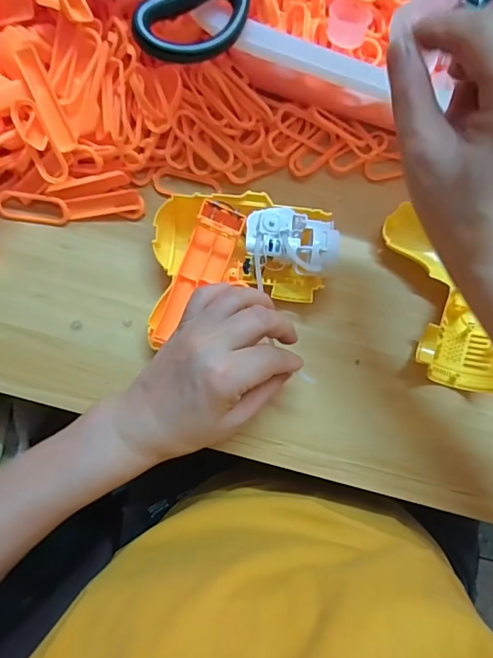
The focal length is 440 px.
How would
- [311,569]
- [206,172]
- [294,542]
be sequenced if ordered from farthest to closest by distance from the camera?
[206,172], [294,542], [311,569]

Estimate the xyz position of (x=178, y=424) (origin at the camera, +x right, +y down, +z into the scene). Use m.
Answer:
(-0.041, 0.061, 0.268)

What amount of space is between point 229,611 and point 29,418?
1.049 ft

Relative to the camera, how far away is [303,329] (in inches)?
14.18

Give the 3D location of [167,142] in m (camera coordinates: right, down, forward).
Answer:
(-0.059, -0.138, 0.365)

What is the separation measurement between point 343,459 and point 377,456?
0.030 meters

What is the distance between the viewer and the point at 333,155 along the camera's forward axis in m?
0.380

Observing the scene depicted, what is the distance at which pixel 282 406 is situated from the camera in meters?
0.351

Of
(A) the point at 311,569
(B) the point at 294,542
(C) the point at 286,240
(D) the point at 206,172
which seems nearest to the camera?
(A) the point at 311,569

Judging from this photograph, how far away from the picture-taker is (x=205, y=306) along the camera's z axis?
298 millimetres

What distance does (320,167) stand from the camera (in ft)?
1.250

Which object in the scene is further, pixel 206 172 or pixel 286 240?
pixel 206 172

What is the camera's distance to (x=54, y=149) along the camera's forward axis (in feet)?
1.105

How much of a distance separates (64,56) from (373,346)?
0.995 feet

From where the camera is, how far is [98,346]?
1.171 feet

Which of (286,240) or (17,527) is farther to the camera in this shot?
(286,240)

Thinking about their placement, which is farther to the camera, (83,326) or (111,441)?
(83,326)

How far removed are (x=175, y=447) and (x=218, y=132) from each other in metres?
0.246

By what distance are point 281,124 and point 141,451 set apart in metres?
0.272

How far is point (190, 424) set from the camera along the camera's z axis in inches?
10.55

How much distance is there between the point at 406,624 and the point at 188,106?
37.5 centimetres

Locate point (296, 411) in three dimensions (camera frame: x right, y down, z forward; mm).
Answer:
(41, 70, 352)

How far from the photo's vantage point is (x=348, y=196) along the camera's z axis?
14.98 inches
